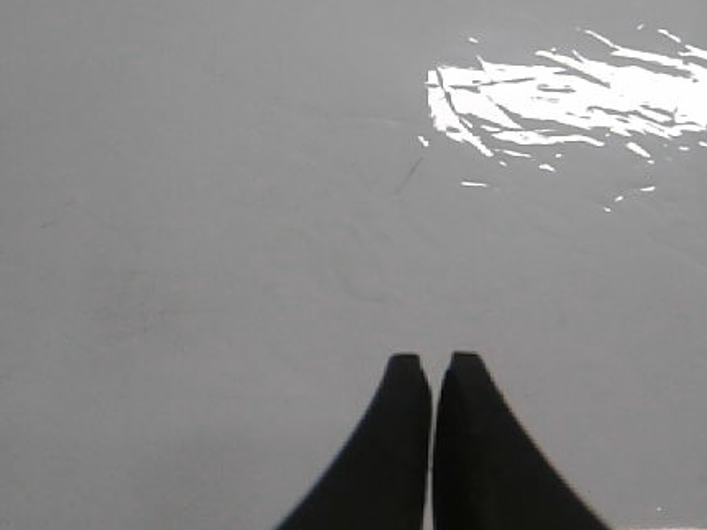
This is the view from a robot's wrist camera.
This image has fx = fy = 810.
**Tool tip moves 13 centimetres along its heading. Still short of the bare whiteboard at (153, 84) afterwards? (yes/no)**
yes

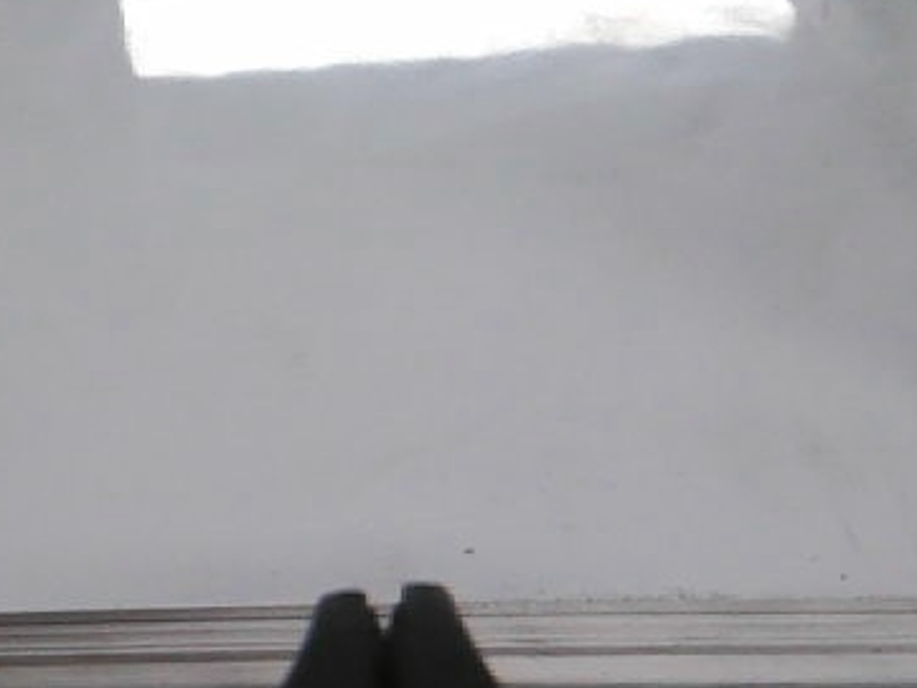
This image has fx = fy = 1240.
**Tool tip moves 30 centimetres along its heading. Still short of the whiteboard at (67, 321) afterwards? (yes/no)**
no

